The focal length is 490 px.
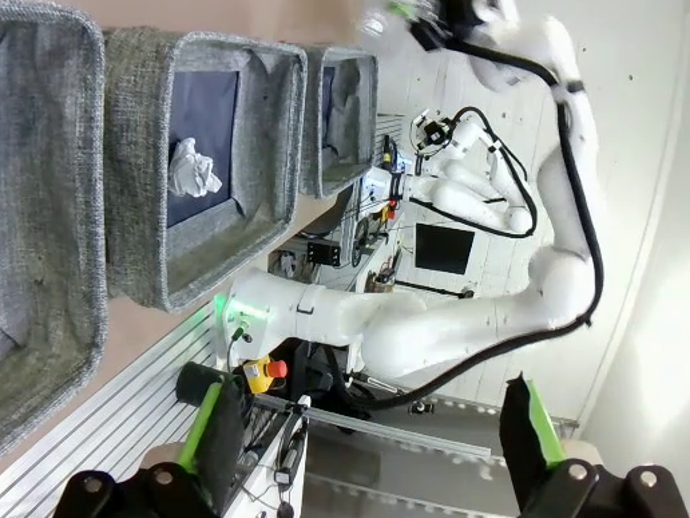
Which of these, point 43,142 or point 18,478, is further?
point 18,478

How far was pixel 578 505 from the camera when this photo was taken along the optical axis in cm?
8.0

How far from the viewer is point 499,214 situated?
1.97m

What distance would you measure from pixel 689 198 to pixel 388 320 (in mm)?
2808

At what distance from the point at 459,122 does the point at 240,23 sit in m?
1.46

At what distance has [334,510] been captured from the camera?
3277mm

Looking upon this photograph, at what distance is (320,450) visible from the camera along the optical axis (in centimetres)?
379.0

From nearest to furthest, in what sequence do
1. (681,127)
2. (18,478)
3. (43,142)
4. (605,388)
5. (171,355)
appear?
(43,142), (18,478), (171,355), (681,127), (605,388)

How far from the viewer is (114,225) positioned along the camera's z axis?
34.1 centimetres

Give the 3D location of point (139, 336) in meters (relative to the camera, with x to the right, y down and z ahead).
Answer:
(-0.208, 0.078, 0.457)

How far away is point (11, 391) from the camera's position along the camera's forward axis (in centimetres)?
24.4

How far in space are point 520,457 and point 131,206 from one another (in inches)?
12.19

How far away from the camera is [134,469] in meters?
0.71

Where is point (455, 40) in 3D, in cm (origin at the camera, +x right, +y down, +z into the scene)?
(17.2, -34.1, 69.3)

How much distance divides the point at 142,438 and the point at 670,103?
3.64 m

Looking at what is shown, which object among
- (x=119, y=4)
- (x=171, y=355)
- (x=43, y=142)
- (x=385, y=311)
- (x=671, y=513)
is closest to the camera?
(x=671, y=513)

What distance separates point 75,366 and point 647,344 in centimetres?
353.6

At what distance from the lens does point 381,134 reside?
2.40 meters

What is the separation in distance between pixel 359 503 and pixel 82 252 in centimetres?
358.6

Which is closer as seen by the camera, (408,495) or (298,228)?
(298,228)

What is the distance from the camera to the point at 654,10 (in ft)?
8.47

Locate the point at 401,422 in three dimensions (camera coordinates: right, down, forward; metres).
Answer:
(0.503, 1.439, 4.102)

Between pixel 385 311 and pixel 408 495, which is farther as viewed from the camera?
pixel 408 495
